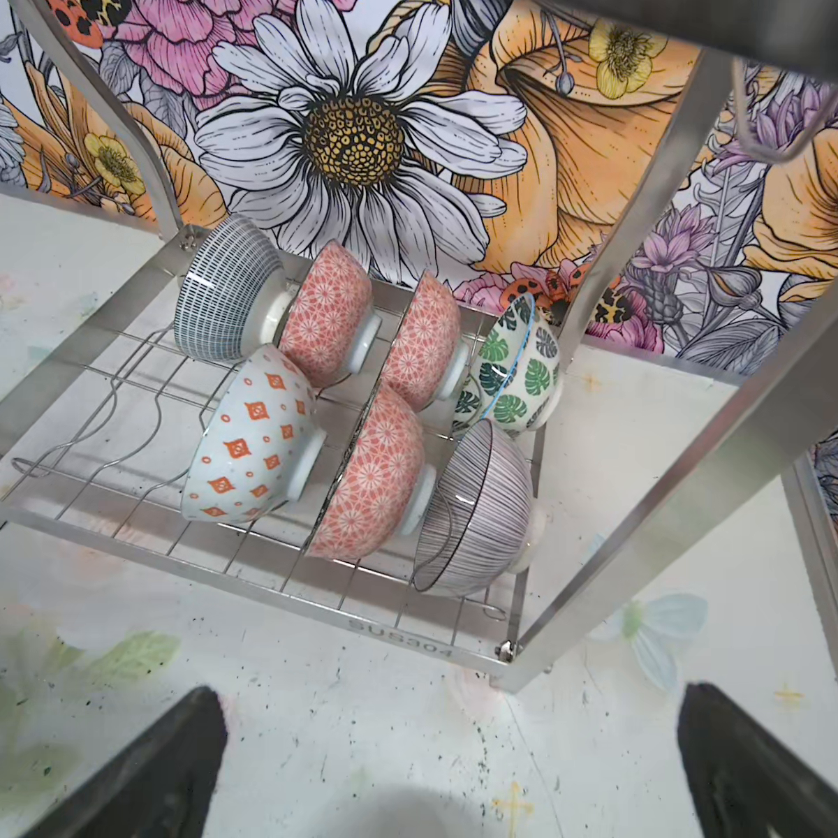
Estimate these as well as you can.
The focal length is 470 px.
Operator: Turned upside down by a half turn, would the image show the orange diamond bowl at (253, 435) in its left half?
Robot: no
Operator: To spot the orange diamond bowl at (253, 435) near the beginning of an edge-to-edge sweep of the photo, should the sweep begin at the right or left edge?
Robot: left
